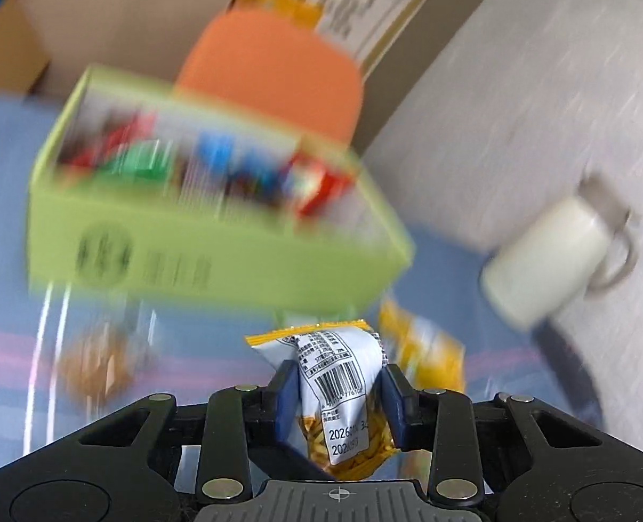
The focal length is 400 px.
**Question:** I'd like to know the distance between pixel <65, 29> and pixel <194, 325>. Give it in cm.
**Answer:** 66.3 centimetres

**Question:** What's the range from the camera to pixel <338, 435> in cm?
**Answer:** 13.7 centimetres

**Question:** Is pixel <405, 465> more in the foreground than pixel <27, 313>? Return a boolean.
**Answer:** false

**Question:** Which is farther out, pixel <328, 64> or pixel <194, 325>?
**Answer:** pixel <328, 64>

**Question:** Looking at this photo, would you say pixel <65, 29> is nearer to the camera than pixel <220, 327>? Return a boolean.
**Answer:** false

